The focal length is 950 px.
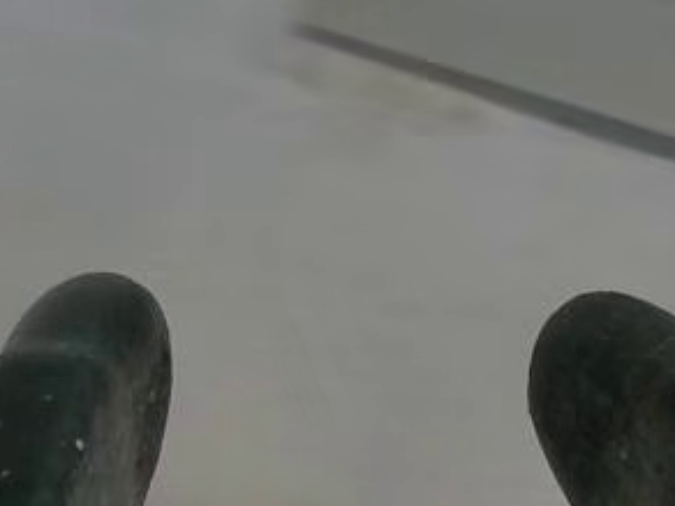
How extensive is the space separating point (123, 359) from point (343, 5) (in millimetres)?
353

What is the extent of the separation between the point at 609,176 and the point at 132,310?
40.2cm

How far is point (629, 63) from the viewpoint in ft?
1.43

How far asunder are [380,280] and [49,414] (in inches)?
16.26

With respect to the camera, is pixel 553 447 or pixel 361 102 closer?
pixel 553 447

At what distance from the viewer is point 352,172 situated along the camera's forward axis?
45.1 cm

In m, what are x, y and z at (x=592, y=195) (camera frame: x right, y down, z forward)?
(0.124, -0.028, 0.468)

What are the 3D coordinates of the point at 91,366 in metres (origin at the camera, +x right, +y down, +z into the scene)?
(-0.020, 0.009, 0.074)

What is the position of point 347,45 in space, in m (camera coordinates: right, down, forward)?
(0.004, -0.093, 0.423)

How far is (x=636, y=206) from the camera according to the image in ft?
1.55

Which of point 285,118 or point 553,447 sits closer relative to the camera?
point 553,447

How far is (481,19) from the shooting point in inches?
16.62

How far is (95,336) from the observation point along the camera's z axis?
82mm

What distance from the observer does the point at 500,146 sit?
452 millimetres

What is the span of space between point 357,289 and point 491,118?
0.11m

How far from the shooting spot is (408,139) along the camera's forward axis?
446 mm

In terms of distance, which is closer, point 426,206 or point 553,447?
point 553,447

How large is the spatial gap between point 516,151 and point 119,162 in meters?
0.19

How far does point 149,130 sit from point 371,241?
0.396ft

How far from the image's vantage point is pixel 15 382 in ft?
0.23

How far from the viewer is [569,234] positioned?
47.7 centimetres
